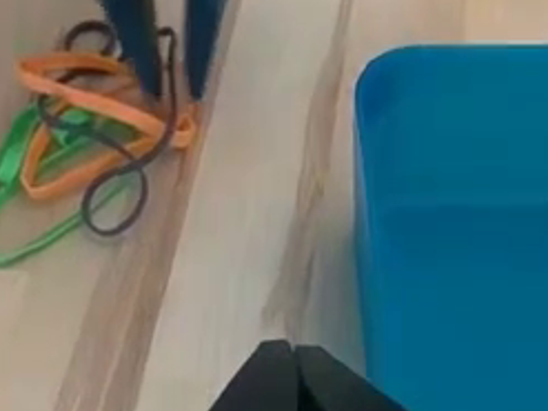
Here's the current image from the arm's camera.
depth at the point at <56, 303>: 23.6 centimeters.
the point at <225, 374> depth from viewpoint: 22.4 centimeters.
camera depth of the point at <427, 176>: 25.6 centimeters.
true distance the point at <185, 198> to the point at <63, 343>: 6.8 centimeters.
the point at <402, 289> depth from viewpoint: 24.2 centimeters.
